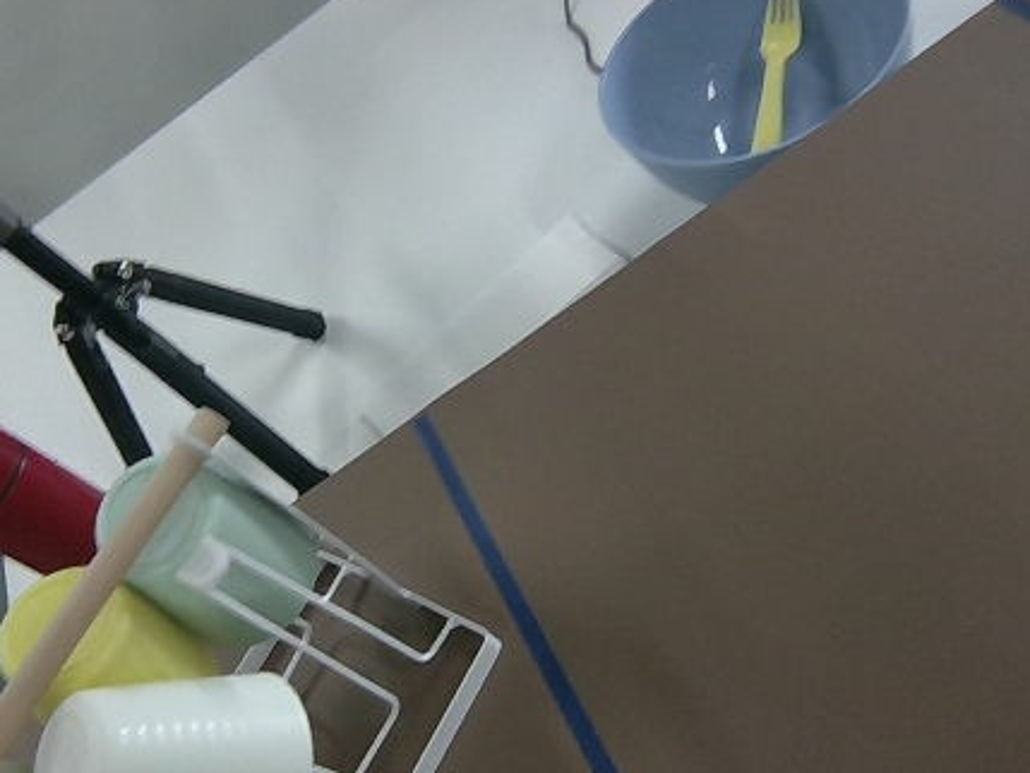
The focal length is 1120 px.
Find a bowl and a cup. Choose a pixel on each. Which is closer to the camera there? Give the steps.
Bowl: at (683, 66), depth ≈ 74.7 cm
Cup: at (181, 769), depth ≈ 41.0 cm
Comparison: 41.0 < 74.7
Closer: cup
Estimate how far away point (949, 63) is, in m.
0.590
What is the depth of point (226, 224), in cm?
102.2
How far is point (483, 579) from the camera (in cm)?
55.6
